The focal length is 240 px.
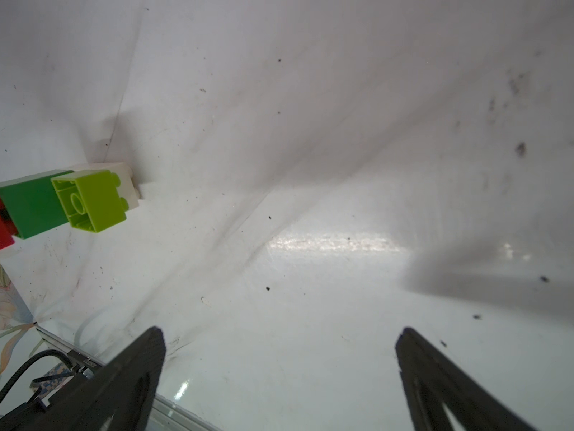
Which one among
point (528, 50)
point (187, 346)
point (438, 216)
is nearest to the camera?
point (528, 50)

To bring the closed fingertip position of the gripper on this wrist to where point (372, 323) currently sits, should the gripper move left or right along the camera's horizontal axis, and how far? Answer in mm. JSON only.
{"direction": "right", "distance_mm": 47}

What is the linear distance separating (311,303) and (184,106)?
124 mm

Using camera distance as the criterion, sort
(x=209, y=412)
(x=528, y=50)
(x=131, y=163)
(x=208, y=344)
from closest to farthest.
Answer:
(x=528, y=50), (x=131, y=163), (x=208, y=344), (x=209, y=412)

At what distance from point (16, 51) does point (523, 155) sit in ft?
1.070

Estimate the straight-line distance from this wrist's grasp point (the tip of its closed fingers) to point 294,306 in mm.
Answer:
53

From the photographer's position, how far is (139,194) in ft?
0.578

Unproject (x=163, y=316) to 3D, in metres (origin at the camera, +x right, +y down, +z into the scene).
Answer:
(-0.123, 0.093, 0.238)

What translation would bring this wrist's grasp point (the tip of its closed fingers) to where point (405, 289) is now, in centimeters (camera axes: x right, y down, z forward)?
(5.7, -1.6, 1.7)

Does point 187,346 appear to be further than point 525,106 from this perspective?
Yes

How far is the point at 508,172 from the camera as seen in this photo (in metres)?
0.082

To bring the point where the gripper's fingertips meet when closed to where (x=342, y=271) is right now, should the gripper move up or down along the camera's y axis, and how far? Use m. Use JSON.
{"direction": "up", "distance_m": 0.021}

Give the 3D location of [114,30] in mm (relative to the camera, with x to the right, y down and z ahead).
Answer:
(-97, -96, 128)

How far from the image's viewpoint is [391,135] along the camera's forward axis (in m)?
0.091

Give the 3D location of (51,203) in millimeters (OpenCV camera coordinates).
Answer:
(-154, -7, 152)

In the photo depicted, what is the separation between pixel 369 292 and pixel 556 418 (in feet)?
0.279

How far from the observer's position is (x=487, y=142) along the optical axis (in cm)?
8.1

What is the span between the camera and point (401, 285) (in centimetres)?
11.4

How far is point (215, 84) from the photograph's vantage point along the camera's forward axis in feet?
0.375

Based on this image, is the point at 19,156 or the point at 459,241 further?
the point at 19,156

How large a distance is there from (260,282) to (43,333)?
0.734 m

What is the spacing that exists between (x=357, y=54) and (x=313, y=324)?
13.1 cm

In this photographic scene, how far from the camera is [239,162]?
12.6 cm

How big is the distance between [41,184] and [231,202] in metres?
0.125

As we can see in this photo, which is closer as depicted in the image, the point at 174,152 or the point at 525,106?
the point at 525,106

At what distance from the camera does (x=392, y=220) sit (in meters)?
0.104

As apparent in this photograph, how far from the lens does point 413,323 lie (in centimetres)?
11.9
